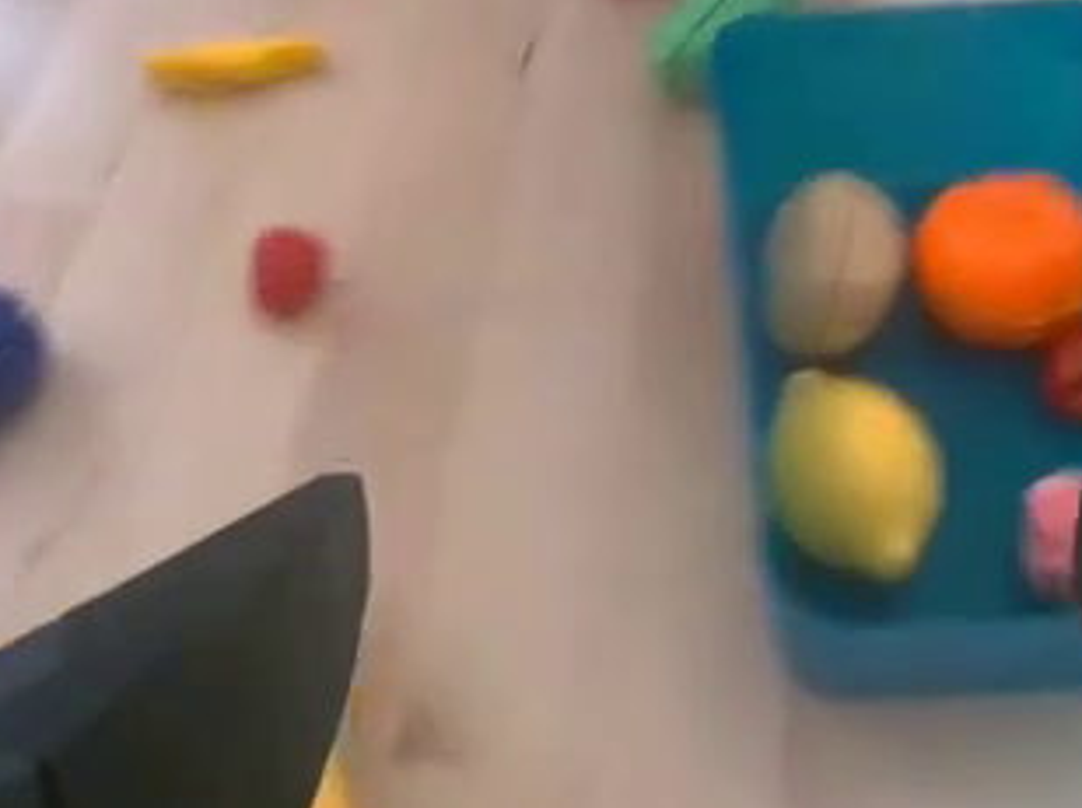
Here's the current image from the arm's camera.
(1) With y pointing up, when moving the mouse from the lemon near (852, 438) to the orange fruit near (1006, 246), is the vertical offset positive or negative?
Solution: Positive
(2) Does the lemon lie within pixel columns width / 2 to width?
Solution: Yes
(3) Scanning the photo bottom row first and moving up, which gets encountered earlier, the orange fruit near (1006, 246) or the lemon?
Solution: The lemon
(4) Want the lemon closer to the image centre? Push it from which side, right or left?
Solution: Right
